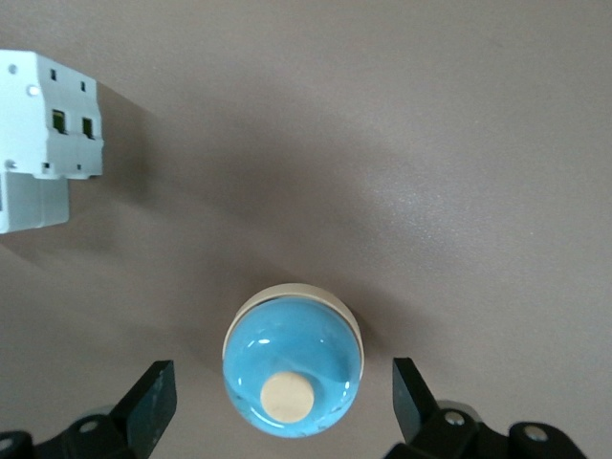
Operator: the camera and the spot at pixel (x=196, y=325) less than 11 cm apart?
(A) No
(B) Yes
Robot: A
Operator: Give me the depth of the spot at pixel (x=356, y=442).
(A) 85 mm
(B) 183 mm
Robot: B
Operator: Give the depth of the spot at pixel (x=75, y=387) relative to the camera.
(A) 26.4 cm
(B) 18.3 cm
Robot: B
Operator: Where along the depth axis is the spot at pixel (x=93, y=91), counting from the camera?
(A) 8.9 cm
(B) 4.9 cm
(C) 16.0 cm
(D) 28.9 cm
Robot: C
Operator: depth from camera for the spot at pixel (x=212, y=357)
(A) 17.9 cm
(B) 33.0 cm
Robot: A
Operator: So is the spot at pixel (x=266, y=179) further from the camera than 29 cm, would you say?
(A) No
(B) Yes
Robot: A
